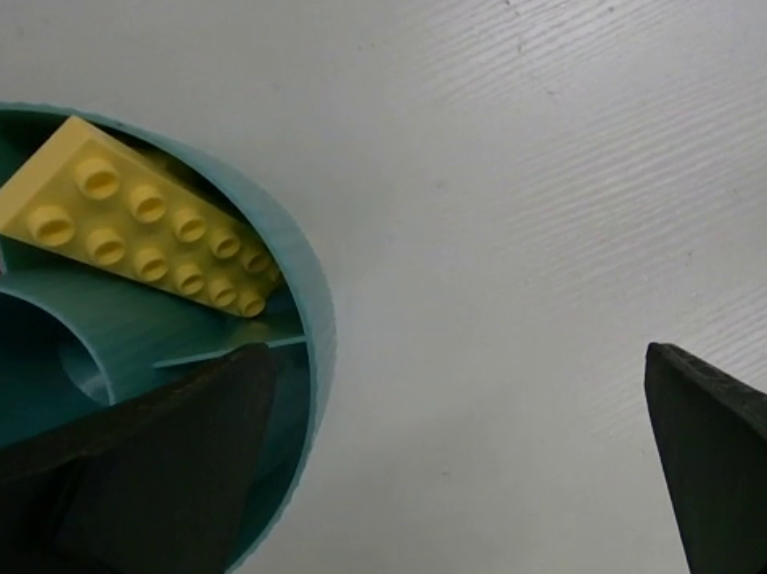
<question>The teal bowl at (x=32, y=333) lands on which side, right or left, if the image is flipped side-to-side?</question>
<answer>right</answer>
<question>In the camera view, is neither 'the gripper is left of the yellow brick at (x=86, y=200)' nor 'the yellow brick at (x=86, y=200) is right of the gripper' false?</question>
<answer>no</answer>
